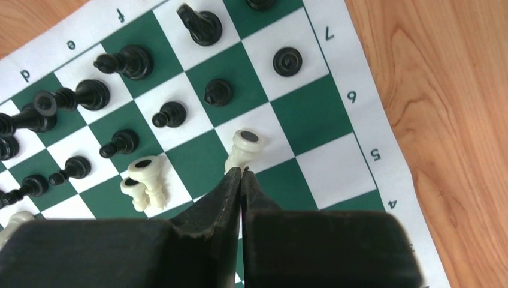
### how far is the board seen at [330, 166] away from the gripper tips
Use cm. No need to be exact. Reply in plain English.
Close to 5 cm.

